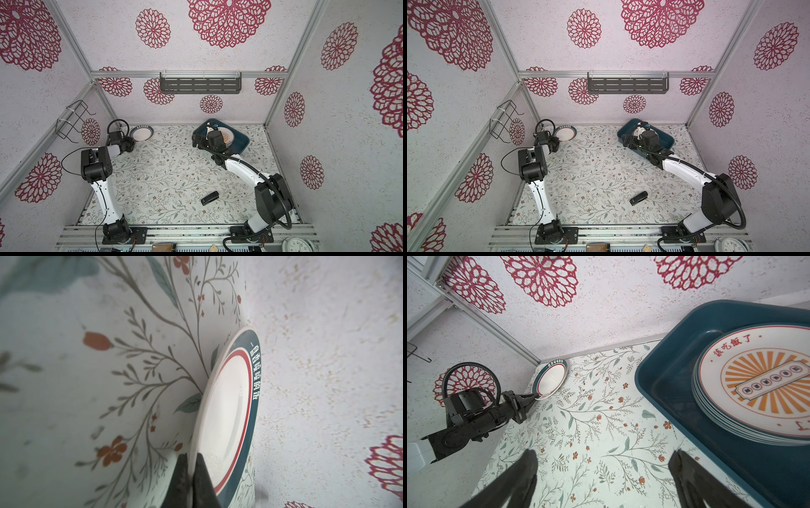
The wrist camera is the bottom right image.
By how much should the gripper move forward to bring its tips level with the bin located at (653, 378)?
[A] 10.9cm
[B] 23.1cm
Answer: [B]
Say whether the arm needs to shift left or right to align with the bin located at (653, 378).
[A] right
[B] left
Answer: [A]
